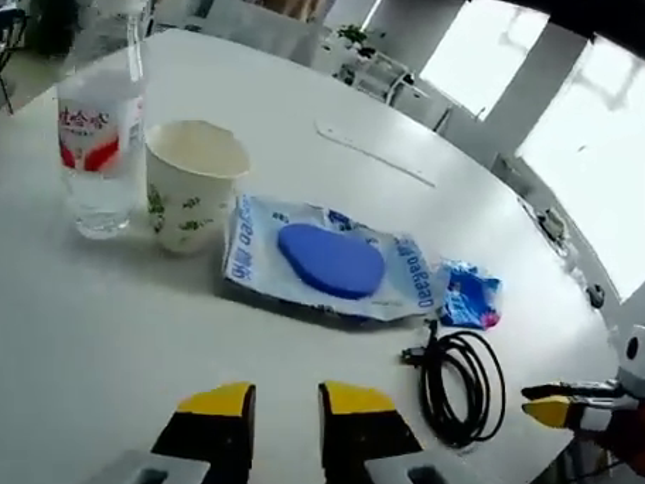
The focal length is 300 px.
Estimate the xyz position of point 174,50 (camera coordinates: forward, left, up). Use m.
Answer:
(0.543, 0.335, 0.467)

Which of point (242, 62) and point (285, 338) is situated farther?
point (242, 62)

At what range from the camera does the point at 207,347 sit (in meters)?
0.172

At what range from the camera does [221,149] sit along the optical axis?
19.9cm

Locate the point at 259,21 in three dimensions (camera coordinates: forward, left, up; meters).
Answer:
(0.871, 0.204, 0.819)

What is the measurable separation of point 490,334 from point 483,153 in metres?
1.566

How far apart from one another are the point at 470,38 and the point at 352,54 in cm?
194.9

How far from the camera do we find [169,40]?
59.4cm

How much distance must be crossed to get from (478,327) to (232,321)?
0.991 feet

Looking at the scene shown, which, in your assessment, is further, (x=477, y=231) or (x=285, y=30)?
(x=285, y=30)

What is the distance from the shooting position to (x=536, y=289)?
584 millimetres

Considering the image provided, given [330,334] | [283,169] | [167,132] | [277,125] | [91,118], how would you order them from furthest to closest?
[277,125] > [283,169] > [330,334] > [167,132] > [91,118]

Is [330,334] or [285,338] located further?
[330,334]

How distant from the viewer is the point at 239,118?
40.6cm

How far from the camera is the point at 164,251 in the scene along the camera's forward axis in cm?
20.2

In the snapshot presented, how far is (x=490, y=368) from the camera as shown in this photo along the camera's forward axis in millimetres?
297

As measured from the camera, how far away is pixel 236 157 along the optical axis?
19.5cm

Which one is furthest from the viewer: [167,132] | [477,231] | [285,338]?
[477,231]

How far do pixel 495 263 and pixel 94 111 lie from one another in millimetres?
622

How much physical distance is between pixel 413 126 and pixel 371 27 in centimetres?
558.5

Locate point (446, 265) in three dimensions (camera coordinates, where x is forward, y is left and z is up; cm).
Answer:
(32.7, -14.5, -2.6)

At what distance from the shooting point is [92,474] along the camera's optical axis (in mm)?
83

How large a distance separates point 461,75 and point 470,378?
14.091 ft
